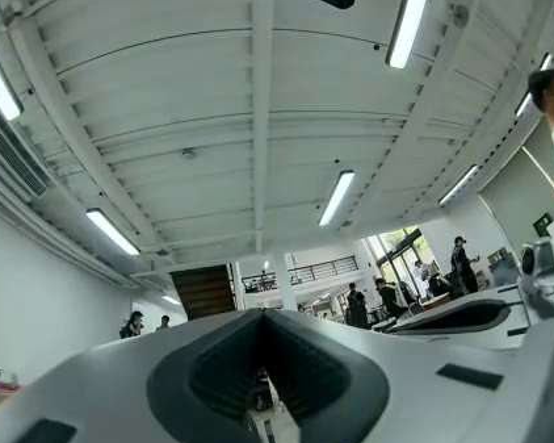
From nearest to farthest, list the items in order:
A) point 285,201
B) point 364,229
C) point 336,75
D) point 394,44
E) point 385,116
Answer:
point 394,44 < point 336,75 < point 385,116 < point 285,201 < point 364,229

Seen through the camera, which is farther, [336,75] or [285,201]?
[285,201]

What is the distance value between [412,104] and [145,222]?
12.472 ft

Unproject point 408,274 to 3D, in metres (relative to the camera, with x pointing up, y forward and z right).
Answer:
(-1.820, 6.143, 4.517)

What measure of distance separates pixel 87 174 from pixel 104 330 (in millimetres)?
3094

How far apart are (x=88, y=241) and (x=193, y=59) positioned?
3237 mm

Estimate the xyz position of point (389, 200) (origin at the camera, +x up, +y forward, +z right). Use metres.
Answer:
(0.404, 3.771, 2.278)

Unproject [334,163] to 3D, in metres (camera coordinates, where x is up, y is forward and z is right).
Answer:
(0.749, 2.505, 0.756)

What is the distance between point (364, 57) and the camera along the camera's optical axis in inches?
53.92

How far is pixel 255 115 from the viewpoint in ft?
5.133

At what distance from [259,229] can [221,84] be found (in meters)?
2.166

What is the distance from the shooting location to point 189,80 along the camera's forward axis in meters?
1.251

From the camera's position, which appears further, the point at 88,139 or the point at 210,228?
the point at 210,228

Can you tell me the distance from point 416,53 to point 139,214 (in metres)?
3.731

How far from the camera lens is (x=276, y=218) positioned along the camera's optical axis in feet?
10.968

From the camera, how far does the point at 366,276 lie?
5308 millimetres

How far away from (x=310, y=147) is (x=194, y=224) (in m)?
2.035

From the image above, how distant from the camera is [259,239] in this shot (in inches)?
135.02

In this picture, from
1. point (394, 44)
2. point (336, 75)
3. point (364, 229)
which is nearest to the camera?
point (394, 44)

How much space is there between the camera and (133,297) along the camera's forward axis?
3.948m

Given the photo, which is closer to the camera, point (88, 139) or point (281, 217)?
point (88, 139)

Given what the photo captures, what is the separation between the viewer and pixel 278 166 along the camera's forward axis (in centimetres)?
232.1

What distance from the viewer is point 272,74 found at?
1.385 meters
